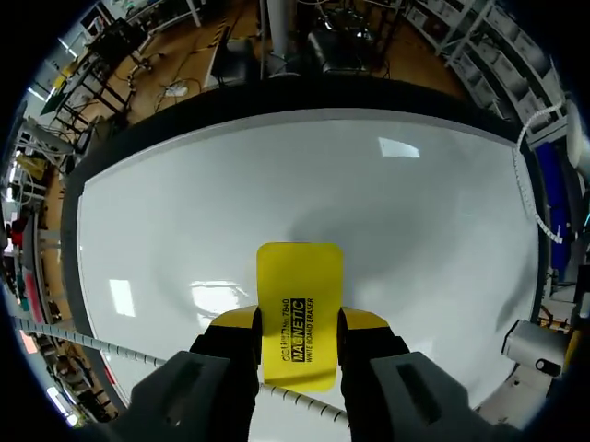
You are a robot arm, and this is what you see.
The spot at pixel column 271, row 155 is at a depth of 170 mm.
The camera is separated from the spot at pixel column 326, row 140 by 171 mm.
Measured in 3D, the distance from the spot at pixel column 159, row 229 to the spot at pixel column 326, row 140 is 191 mm.
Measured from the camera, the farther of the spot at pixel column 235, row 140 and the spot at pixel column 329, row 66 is the spot at pixel column 329, row 66.
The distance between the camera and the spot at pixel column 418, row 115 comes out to 176 mm.
